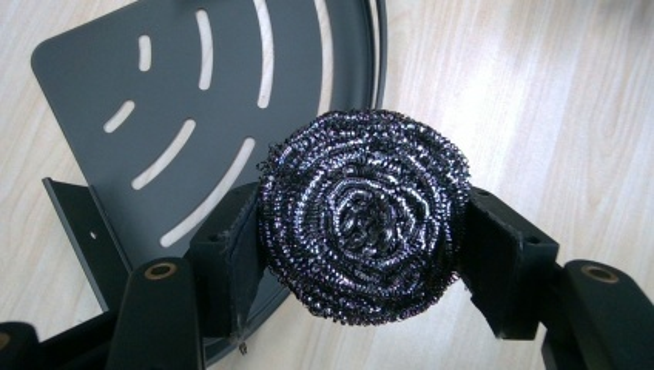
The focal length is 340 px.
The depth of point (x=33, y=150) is 20.9cm.
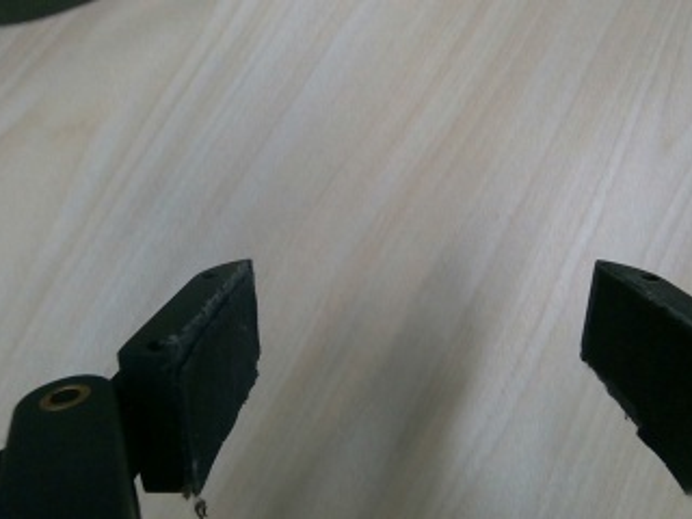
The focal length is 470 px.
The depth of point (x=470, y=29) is 16.2cm.
